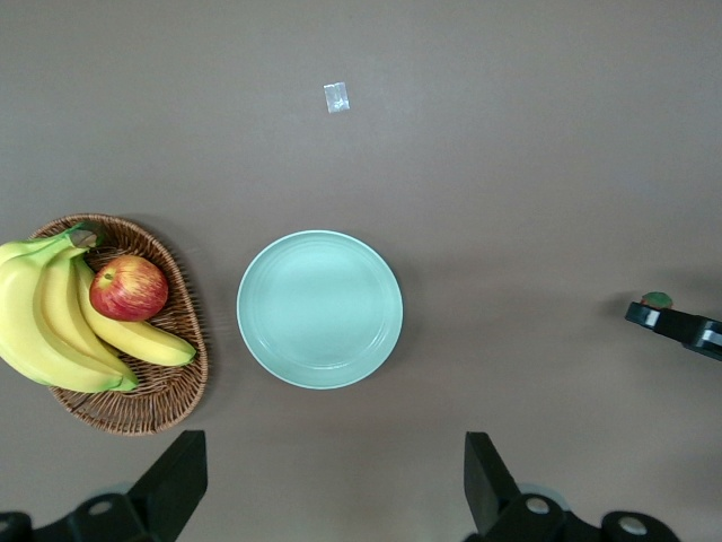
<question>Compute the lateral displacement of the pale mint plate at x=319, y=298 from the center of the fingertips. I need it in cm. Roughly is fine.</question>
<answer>5 cm to the left.</answer>
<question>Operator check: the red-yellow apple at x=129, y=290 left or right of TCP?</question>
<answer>Left, that's it.</answer>
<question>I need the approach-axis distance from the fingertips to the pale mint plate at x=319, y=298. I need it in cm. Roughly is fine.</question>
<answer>Something like 38 cm.</answer>
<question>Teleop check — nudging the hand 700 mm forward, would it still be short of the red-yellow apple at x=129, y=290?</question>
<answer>No.</answer>
